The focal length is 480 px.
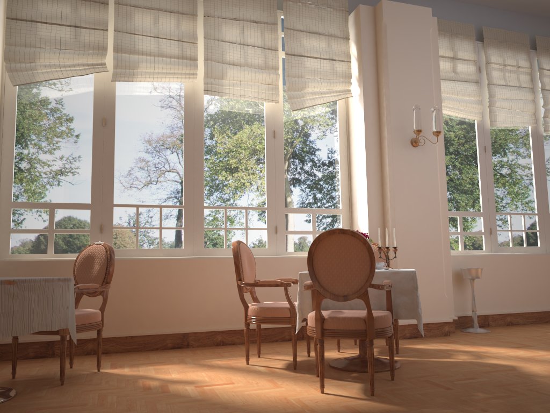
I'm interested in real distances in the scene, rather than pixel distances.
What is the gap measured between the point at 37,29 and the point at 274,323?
324 cm

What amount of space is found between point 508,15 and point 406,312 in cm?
507

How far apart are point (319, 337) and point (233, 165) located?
2466mm

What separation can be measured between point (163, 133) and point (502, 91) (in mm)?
4162

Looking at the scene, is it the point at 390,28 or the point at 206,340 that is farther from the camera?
the point at 390,28

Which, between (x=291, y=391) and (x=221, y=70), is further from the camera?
(x=221, y=70)

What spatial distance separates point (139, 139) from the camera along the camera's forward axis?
178 inches

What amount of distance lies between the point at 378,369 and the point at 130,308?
7.21ft

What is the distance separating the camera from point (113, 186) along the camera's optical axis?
173 inches

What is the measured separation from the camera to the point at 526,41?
20.1ft

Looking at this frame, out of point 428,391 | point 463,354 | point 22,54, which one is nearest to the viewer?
point 428,391

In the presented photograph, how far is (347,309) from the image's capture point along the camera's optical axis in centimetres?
314

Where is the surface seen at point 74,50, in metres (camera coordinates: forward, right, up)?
(4.23, -1.78, 1.43)

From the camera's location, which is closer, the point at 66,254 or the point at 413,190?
the point at 66,254

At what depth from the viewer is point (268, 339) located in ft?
14.9

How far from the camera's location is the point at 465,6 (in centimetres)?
606

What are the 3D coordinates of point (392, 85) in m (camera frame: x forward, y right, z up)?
(4.87, 1.21, 1.29)

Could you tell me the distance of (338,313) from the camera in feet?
9.50

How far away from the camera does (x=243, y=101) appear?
489 centimetres

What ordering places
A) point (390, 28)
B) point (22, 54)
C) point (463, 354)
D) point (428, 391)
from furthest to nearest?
point (390, 28) → point (22, 54) → point (463, 354) → point (428, 391)

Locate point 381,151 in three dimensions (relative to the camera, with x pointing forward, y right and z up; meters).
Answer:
(4.90, 1.10, 0.62)

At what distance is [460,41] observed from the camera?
228 inches

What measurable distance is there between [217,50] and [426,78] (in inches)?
86.2
